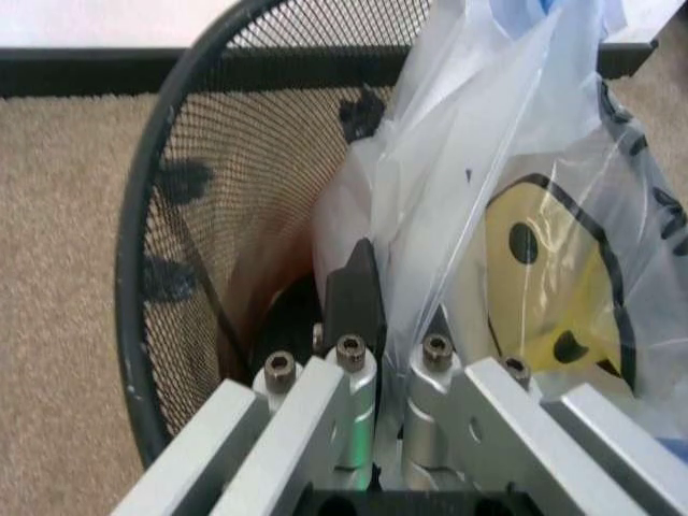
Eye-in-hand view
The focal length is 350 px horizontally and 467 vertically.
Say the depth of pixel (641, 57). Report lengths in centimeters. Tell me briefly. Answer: Pixel (641, 57) appears at a camera distance of 60.4 centimeters.
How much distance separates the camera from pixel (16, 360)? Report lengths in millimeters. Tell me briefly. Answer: The range from the camera to pixel (16, 360) is 326 millimeters.
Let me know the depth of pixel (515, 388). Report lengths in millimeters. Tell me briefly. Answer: Along the camera's viewing axis, pixel (515, 388) is 73 millimeters out.
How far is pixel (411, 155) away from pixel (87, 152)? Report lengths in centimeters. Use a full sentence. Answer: A string stretched from pixel (411, 155) to pixel (87, 152) would measure 42.8 centimeters.
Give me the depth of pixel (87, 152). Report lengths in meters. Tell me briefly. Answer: From the lens, pixel (87, 152) is about 0.406 meters away.
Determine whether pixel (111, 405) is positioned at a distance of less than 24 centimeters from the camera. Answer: nope
